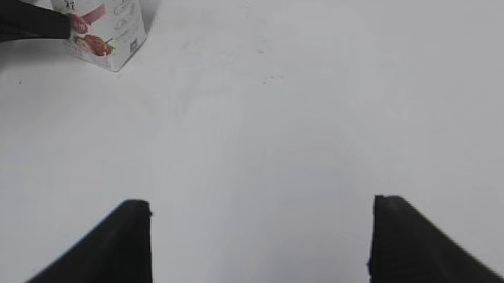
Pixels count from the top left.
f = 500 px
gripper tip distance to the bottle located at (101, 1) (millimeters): 327
